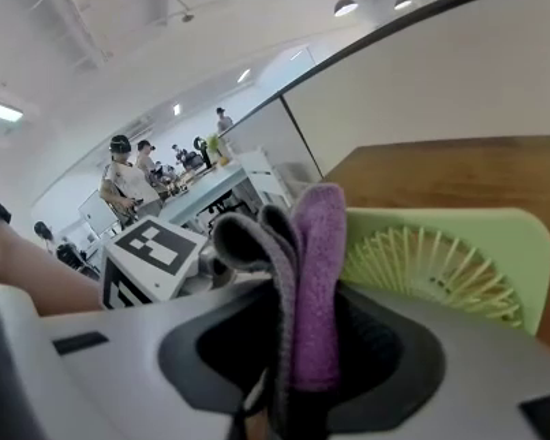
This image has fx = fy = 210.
viewer distance to the cloth near x=313, y=279 (metres)	0.100
camera-nearest of the point at x=295, y=245 and the point at x=228, y=153	point at x=295, y=245
the point at x=295, y=131 or the point at x=305, y=53 in front	point at x=295, y=131
